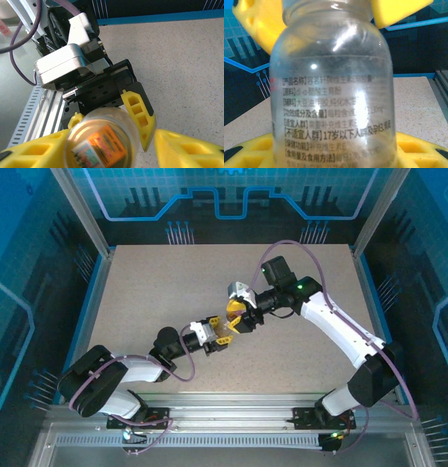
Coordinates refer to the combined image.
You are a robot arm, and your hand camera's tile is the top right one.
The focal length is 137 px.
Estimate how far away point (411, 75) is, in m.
0.622
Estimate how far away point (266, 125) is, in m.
0.460
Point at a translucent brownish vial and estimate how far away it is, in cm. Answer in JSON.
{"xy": [332, 105], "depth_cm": 4.7}
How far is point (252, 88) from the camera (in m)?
0.612
